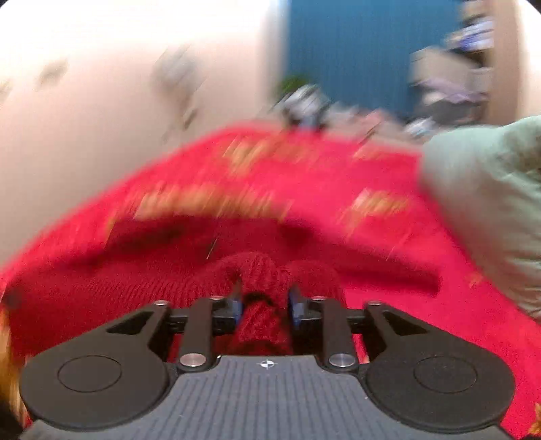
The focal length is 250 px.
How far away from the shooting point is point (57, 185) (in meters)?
1.212

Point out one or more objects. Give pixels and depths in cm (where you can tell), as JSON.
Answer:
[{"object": "pale green pillow", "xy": [487, 202]}, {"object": "cream wall", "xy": [84, 101], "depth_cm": 121.6}]

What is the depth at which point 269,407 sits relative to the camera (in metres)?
0.042

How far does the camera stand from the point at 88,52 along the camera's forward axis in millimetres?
1062

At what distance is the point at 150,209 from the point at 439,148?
1.014 m

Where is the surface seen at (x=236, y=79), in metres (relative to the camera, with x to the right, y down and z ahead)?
(-0.264, -1.277, 1.918)

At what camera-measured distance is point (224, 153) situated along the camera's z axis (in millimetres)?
1162

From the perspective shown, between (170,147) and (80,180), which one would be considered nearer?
(80,180)

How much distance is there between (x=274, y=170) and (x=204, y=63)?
63.87 inches

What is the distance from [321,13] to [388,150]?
5.935ft

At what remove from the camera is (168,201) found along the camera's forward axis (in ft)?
2.512

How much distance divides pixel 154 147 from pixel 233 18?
4.475ft

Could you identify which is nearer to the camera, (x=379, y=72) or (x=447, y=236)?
(x=447, y=236)

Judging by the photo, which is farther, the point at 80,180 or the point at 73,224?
the point at 80,180

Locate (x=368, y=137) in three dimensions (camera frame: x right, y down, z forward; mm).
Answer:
(804, -716, 1828)

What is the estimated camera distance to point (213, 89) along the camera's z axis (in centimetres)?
200.3

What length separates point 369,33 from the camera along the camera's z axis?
1.828 m

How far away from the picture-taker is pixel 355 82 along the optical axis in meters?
2.175
